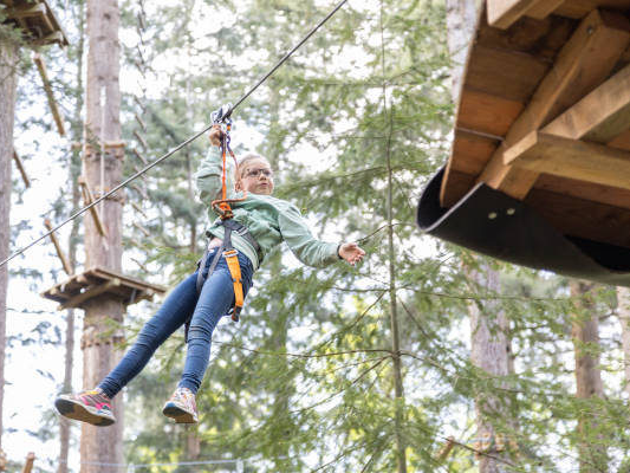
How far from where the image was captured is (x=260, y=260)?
15.9 ft

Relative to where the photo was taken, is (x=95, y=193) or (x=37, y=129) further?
(x=37, y=129)

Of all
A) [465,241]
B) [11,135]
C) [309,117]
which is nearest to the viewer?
[465,241]

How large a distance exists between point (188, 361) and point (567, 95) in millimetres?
2361

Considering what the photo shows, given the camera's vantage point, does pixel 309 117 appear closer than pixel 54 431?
Yes

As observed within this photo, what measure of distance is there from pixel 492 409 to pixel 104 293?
5.22 meters

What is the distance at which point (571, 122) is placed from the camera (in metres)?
2.73

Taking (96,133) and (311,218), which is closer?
(311,218)

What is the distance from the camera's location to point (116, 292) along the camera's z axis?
10.7 metres

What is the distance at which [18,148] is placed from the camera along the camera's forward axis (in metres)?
19.8

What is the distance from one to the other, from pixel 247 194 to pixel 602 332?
1345 centimetres

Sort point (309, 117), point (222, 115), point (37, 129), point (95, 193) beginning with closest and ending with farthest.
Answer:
point (222, 115) → point (309, 117) → point (95, 193) → point (37, 129)

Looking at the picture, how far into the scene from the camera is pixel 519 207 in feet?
10.0

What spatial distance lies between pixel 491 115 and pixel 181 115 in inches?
734

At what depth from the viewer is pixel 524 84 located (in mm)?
2799

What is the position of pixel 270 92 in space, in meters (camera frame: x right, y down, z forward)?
(-0.98, -3.12, 20.04)

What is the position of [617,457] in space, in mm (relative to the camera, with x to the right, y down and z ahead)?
(2428, 1769, 7402)

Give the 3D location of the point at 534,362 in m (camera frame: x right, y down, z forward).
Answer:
(4.31, 2.47, 18.06)

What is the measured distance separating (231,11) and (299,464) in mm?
16600

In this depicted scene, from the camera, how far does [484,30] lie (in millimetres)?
2644

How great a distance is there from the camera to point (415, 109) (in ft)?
26.0

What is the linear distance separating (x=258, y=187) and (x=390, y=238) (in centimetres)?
274

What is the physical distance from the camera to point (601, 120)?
262cm
